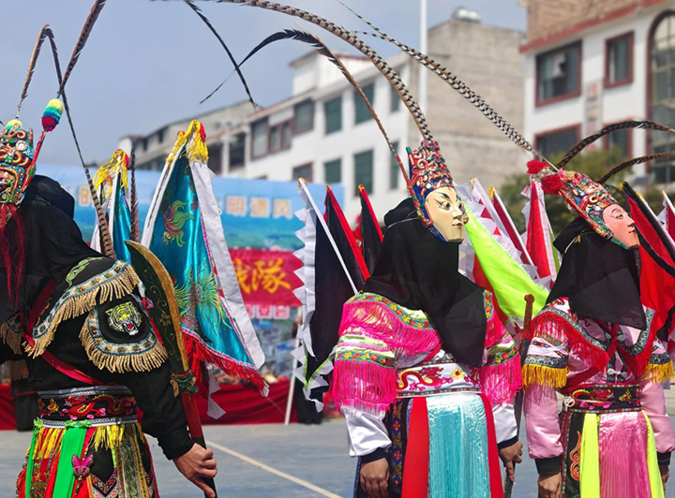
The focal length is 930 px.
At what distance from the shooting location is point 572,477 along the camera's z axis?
399 centimetres

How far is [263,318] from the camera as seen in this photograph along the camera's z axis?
13734mm

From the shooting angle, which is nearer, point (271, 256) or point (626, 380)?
point (626, 380)

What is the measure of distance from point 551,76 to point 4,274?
2478 centimetres

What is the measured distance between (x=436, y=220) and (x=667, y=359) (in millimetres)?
1507

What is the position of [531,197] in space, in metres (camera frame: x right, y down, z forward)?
(1.27, -0.33, 6.11)

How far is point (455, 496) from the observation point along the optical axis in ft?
11.1

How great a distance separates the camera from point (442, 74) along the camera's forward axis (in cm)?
385

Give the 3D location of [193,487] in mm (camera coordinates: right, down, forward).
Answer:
(-1166, 1933, 7574)

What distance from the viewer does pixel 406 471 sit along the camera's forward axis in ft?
11.2

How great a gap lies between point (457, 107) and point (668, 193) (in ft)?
34.4

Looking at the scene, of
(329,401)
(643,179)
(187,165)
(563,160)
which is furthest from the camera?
(643,179)

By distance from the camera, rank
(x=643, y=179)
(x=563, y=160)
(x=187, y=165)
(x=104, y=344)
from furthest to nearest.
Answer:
(x=643, y=179)
(x=563, y=160)
(x=187, y=165)
(x=104, y=344)

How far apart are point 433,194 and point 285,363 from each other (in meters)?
11.4

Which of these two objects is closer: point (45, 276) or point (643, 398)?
point (45, 276)

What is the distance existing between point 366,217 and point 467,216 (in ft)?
3.49

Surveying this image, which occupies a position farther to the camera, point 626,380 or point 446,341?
point 626,380

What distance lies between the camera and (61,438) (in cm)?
314

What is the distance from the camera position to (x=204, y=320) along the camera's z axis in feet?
12.1

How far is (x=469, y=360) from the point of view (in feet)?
11.3

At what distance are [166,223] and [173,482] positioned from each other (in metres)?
4.29

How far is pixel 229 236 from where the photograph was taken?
13656mm

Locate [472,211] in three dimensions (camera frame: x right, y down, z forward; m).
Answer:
(0.74, -0.21, 5.07)
